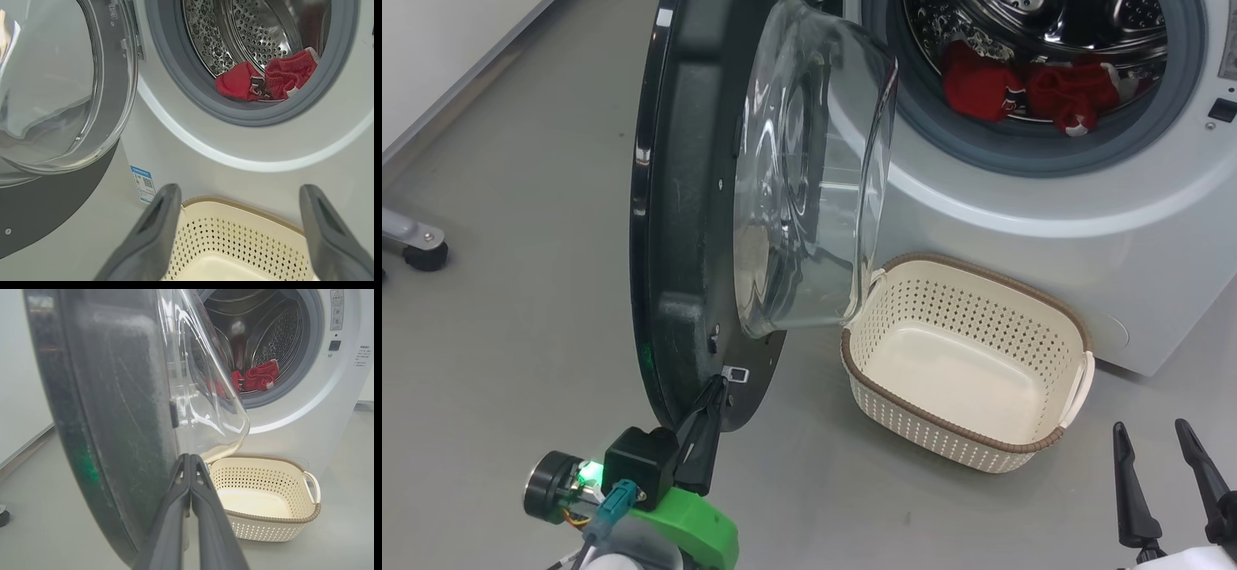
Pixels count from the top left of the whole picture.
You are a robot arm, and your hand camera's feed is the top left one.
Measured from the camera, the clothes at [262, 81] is 50.0 cm away.
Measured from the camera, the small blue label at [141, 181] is 68.7 cm away.
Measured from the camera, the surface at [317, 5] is 61.8 cm away.
